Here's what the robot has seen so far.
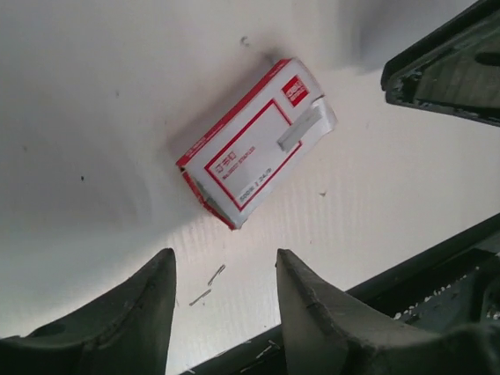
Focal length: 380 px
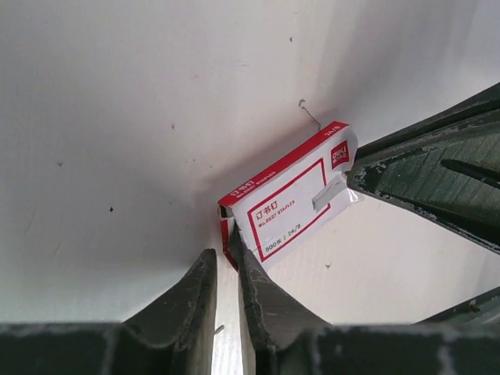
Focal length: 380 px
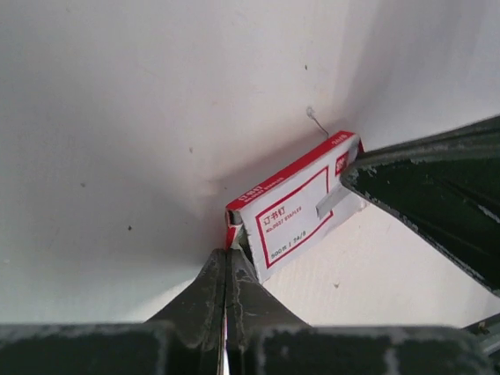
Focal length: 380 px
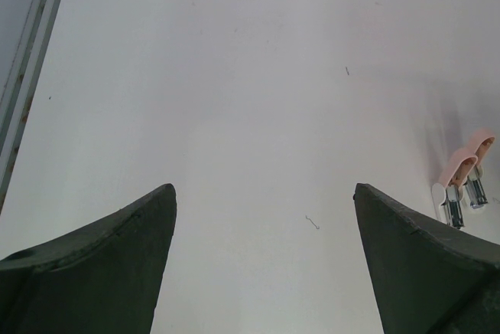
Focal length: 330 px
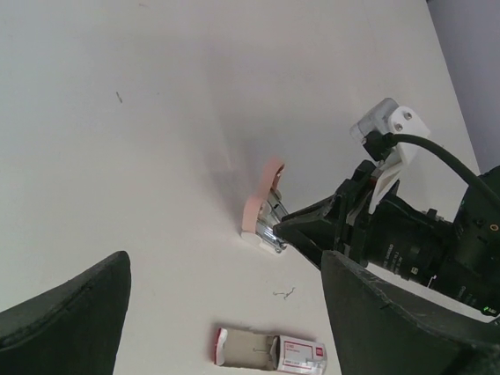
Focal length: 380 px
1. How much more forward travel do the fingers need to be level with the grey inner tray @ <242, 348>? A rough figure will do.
7 cm.
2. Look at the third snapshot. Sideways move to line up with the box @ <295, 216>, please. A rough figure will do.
Right: 3 cm.
